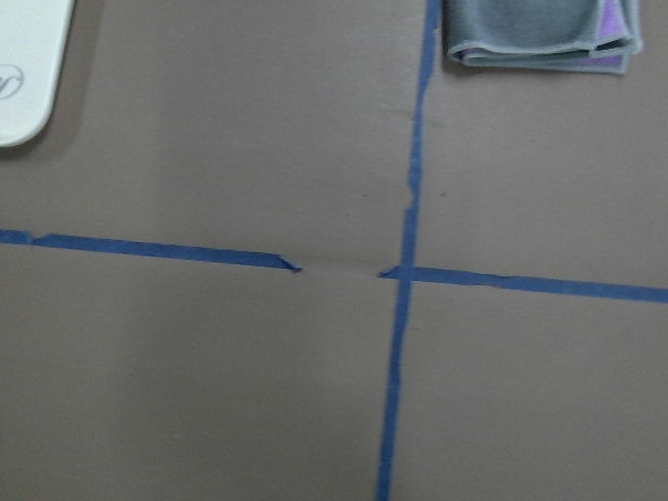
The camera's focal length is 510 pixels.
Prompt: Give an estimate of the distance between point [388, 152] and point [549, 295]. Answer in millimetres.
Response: Roughly 151 mm

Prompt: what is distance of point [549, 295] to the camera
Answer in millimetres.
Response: Roughly 356 mm

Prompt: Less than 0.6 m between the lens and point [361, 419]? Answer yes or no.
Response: Yes

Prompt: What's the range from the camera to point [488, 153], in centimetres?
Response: Roughly 36.4 cm

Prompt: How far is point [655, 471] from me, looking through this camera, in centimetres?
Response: Roughly 34.6 cm

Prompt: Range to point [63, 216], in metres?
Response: Roughly 0.367 m

